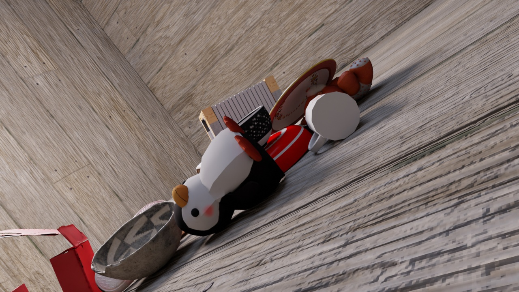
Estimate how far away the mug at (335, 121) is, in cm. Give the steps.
Edges: (318, 95), (317, 151)
True size ~ 9.3 cm
Size in the image = sqrt((318 - 317)**2 + (151 - 95)**2) = 56 px
Focal length ~ 370 px
Depth = focal length * true size / size in the image = 370 * 9.3 / 56 = 61.4 cm
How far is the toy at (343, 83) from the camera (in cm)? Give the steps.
Edges: (304, 110), (372, 70)
True size ~ 17.4 cm
Size in the image = sqrt((372 - 304)**2 + (110 - 70)**2) = 79 px
Depth = focal length * true size / size in the image = 370 * 17.4 / 79 = 81.5 cm
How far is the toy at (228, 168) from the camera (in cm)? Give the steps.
Edges: (257, 141), (192, 234)
True size ~ 18.6 cm
Size in the image = sqrt((257 - 192)**2 + (234 - 141)**2) = 113 px
Depth = focal length * true size / size in the image = 370 * 18.6 / 113 = 60.9 cm
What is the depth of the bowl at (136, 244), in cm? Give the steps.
Edges: (91, 269), (174, 203)
True size ~ 19.6 cm
Size in the image = sqrt((174 - 91)**2 + (269 - 203)**2) = 106 px
Depth = focal length * true size / size in the image = 370 * 19.6 / 106 = 68.4 cm
